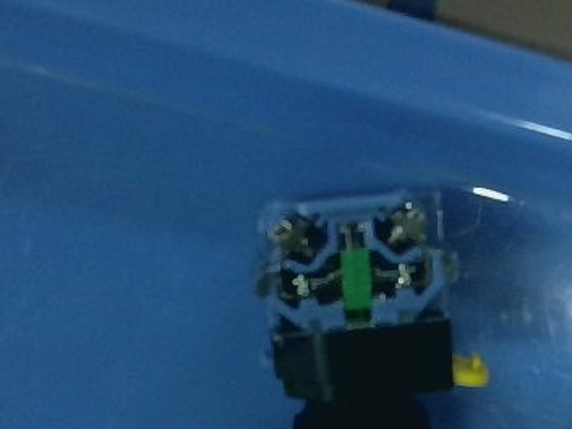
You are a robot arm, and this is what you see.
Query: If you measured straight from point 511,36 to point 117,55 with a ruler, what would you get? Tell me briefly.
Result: Going straight from point 511,36 to point 117,55 covers 82 millimetres.
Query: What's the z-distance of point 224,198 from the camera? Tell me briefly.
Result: Point 224,198 has a depth from the camera of 156 millimetres.
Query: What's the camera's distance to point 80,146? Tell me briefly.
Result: From the lens, point 80,146 is about 152 millimetres away.
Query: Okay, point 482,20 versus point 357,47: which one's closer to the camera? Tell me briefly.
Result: Point 482,20 and point 357,47 differ in depth, and the closer of them is point 357,47.
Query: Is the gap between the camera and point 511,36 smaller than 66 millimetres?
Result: No.
